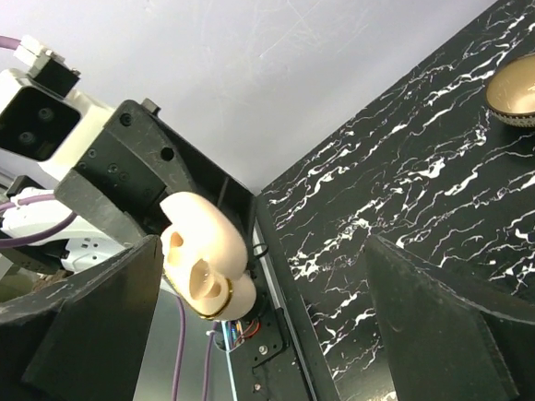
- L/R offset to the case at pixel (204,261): 2cm to the left
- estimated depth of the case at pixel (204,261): 15cm
